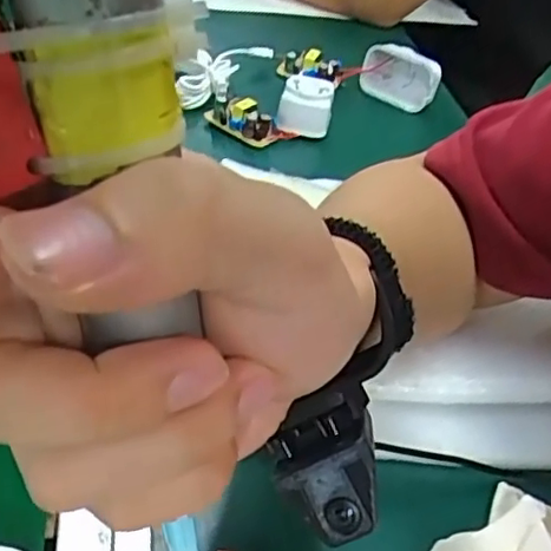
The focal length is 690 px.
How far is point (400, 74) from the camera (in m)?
0.629
